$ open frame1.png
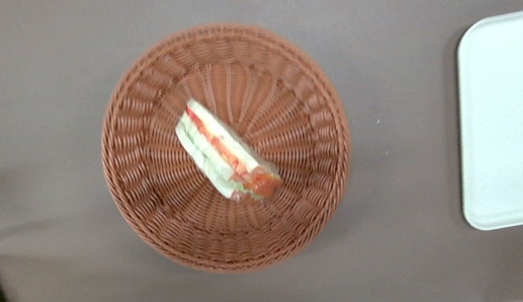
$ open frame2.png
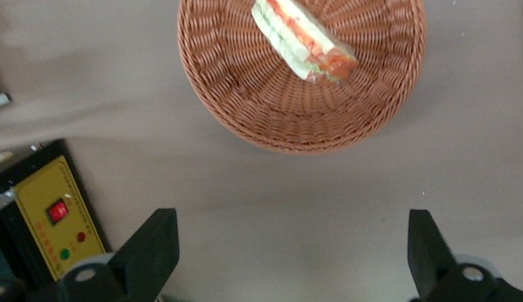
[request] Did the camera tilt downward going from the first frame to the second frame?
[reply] Yes
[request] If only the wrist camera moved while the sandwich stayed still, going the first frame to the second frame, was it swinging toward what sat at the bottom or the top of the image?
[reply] The bottom
